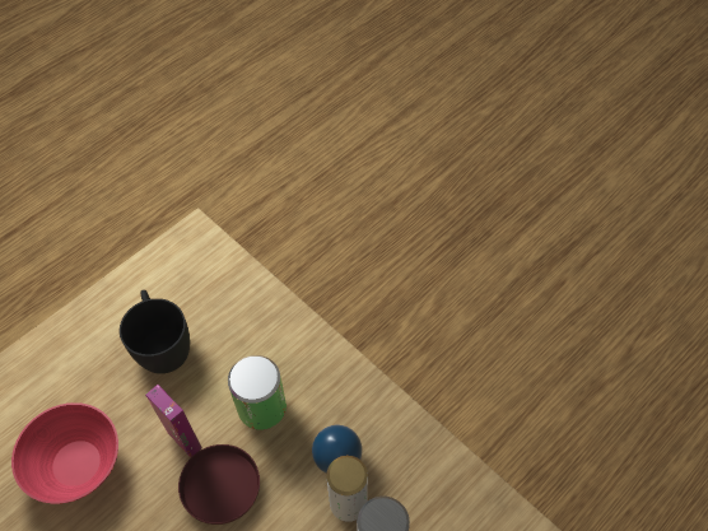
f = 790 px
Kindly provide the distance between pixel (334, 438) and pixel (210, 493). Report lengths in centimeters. approx. 19.9 centimeters
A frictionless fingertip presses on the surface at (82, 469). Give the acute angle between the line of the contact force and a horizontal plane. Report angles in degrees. approx. 90 deg
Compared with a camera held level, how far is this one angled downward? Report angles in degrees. approx. 57 deg
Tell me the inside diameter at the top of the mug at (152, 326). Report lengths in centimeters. approx. 9.3 centimeters
